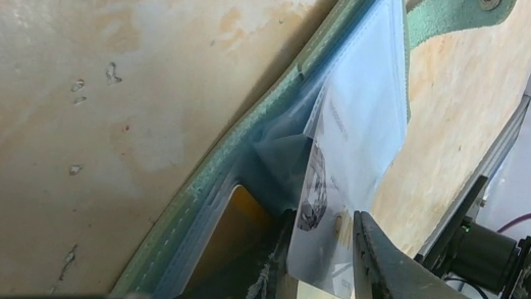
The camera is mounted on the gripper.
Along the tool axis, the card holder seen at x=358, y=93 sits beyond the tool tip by 31 mm.
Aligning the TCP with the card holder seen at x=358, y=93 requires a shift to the right.
